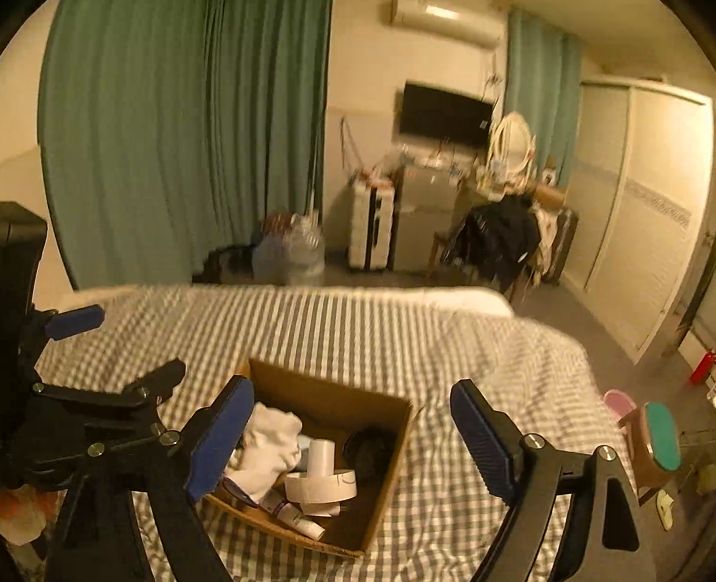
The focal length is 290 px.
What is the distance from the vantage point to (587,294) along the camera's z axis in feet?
6.344

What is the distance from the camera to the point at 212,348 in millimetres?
477

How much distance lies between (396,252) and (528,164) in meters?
1.454

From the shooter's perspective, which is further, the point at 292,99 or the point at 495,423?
the point at 292,99

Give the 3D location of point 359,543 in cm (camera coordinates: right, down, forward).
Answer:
(0.4, 29.6, 24.2)

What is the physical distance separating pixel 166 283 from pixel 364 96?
6.182 feet

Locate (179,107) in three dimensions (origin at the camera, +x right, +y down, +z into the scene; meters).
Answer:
(-1.142, -1.204, 1.312)

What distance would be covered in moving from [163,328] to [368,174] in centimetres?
177.3

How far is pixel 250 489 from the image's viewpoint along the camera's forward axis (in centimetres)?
23.2

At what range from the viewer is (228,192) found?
6.934ft

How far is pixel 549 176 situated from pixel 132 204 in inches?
121.85

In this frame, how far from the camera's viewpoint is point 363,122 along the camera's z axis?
1.920 meters

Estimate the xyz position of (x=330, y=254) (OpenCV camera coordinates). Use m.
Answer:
(-0.222, -0.299, 2.315)

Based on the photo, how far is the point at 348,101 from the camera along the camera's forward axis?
183.3 cm

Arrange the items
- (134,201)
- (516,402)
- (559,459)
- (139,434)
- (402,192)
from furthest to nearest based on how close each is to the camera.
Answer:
(402,192) > (134,201) > (516,402) > (139,434) > (559,459)

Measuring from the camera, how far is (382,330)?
54.9 cm

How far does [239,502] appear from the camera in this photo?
26.8 centimetres

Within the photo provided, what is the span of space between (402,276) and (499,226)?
0.971 meters

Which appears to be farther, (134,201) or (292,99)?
(292,99)

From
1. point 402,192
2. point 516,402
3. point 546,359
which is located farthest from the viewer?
point 402,192

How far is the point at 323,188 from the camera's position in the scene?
7.177 feet

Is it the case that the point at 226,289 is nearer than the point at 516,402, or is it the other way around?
the point at 516,402

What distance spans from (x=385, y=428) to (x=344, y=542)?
0.536 feet
